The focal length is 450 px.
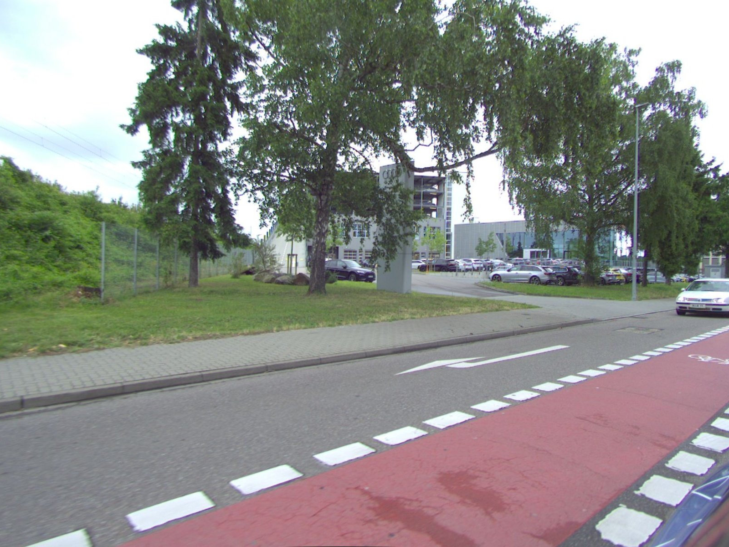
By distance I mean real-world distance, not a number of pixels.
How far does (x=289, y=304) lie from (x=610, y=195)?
21.7 meters

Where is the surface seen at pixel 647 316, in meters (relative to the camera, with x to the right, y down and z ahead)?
(10.40, 1.51, 17.19)

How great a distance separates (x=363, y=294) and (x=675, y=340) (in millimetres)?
9919

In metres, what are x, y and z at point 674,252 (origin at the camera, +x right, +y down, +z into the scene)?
(21.30, -1.38, 32.29)

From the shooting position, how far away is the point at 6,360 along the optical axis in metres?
6.13

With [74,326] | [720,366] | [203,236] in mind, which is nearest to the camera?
[720,366]

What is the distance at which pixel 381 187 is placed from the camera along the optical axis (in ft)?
56.8

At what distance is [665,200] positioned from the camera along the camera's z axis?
28.0 meters

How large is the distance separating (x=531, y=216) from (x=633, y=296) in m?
7.47

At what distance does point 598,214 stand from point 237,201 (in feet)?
69.9

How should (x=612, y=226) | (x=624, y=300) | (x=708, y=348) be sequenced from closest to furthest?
(x=708, y=348), (x=624, y=300), (x=612, y=226)

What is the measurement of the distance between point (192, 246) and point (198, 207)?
5.58 feet

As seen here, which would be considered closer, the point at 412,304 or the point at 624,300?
the point at 412,304

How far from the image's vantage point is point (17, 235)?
18.4m

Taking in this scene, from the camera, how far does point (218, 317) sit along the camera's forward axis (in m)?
10.3

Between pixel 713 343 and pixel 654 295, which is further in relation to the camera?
pixel 654 295

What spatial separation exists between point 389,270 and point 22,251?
1513cm

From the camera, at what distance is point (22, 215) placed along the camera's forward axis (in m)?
20.9

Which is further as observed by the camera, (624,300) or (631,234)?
(631,234)

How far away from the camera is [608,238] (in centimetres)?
2979

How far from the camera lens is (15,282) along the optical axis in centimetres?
1246

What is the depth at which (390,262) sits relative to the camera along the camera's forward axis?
810 inches

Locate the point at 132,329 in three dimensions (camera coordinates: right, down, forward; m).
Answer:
(-4.47, 1.04, 8.54)
